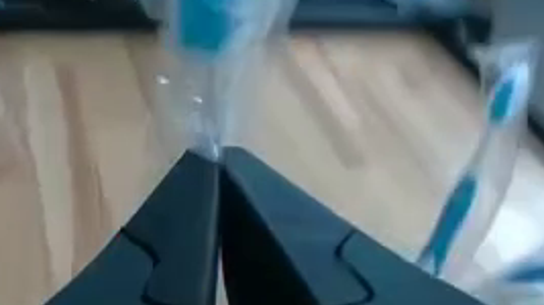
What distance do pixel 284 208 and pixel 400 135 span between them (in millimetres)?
524

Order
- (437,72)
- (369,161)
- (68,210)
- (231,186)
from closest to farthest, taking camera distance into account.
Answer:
(231,186), (68,210), (369,161), (437,72)

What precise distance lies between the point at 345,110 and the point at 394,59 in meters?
0.12

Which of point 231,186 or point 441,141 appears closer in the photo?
point 231,186

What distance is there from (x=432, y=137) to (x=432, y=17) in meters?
0.20

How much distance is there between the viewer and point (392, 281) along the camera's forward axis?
0.226 ft

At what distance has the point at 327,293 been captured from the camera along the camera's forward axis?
0.07m

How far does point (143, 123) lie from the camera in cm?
52.1

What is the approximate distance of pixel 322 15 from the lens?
2.301ft

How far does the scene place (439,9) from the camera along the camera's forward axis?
2.498ft

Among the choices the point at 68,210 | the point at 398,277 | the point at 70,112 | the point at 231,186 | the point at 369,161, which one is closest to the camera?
the point at 398,277

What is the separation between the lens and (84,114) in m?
0.51

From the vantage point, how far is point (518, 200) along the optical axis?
0.57 m

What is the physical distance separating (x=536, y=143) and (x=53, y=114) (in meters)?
0.42

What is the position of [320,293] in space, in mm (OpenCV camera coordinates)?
(4, 13, 66)

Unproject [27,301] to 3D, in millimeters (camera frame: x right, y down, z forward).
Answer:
(-141, 87, 379)

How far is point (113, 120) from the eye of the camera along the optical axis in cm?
51.4

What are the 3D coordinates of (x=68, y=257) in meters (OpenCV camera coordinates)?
(-0.127, 0.065, 0.409)

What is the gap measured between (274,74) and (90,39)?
0.564 ft

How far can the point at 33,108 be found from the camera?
19.64 inches

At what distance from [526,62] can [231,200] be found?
0.902 ft

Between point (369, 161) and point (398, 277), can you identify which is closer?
point (398, 277)

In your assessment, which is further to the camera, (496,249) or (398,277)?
(496,249)
